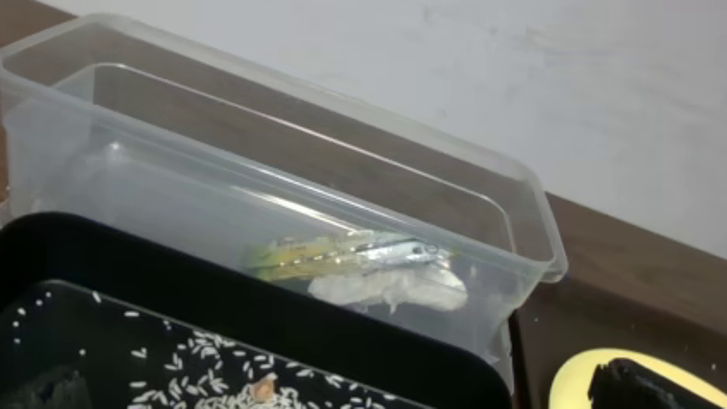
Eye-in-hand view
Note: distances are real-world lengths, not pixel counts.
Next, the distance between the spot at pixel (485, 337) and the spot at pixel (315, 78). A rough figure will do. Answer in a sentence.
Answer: The direct distance between the spot at pixel (485, 337) and the spot at pixel (315, 78) works out to 37 cm.
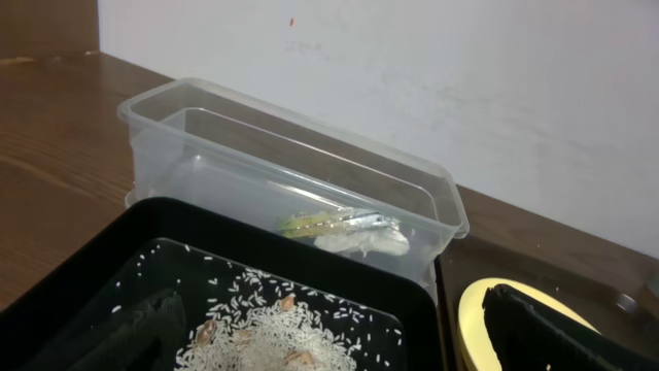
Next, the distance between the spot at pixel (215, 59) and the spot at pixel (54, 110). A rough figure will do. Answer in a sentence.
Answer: The direct distance between the spot at pixel (215, 59) and the spot at pixel (54, 110) works out to 26 cm.
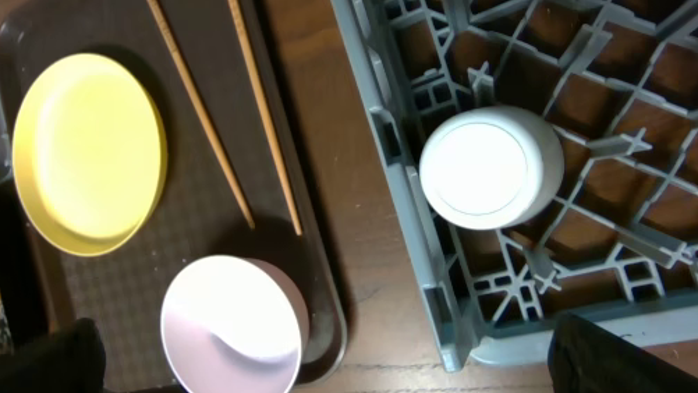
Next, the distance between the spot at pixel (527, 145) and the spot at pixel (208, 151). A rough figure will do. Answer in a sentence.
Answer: The direct distance between the spot at pixel (527, 145) and the spot at pixel (208, 151) works out to 26 cm.
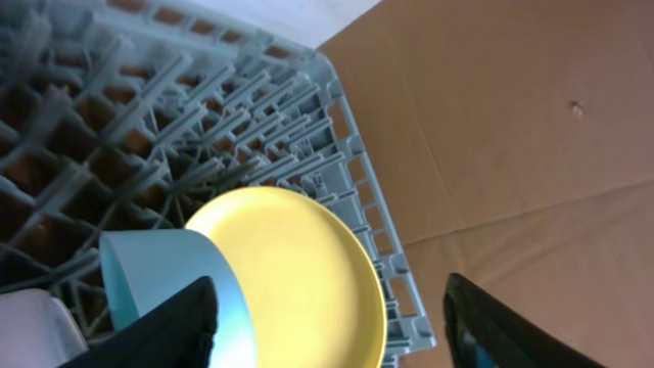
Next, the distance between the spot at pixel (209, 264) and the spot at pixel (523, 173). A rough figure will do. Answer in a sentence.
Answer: The direct distance between the spot at pixel (209, 264) and the spot at pixel (523, 173) works out to 46 cm.
